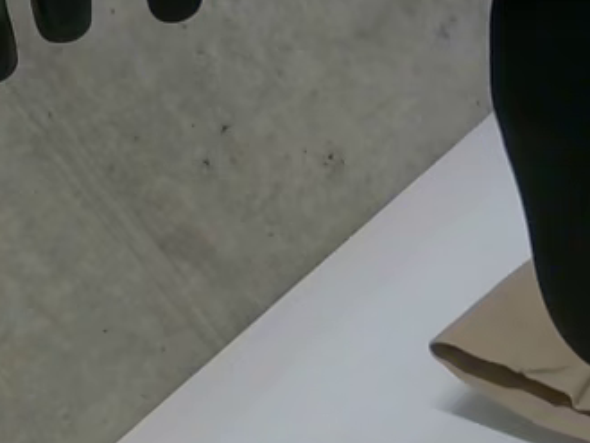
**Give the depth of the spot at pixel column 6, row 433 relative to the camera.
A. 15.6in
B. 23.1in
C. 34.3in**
B

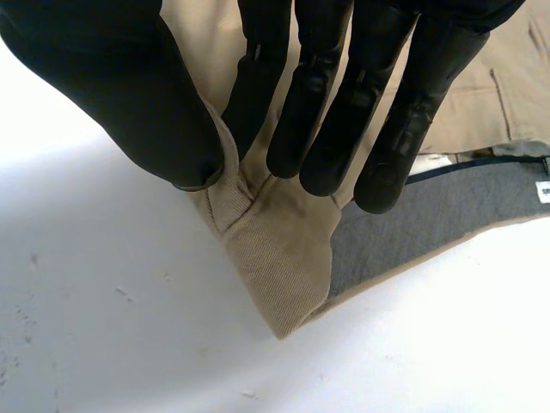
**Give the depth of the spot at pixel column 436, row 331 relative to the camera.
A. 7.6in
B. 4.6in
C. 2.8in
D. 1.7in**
A

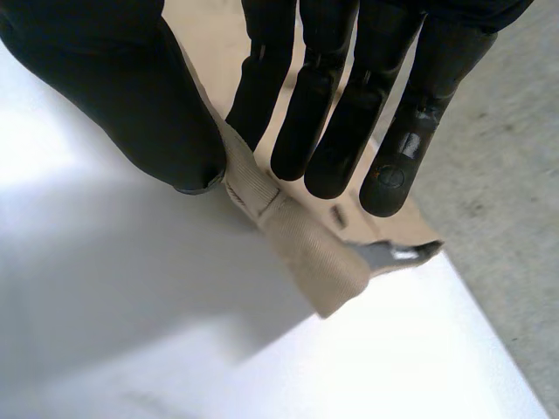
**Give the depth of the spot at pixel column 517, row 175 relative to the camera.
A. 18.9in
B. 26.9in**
A

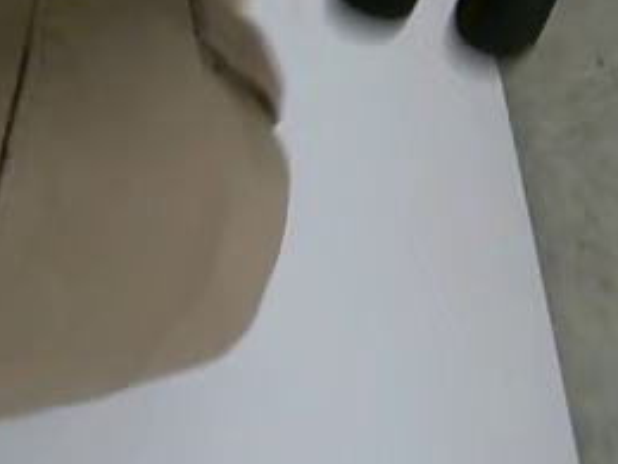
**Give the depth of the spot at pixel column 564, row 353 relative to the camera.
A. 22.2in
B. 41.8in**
A

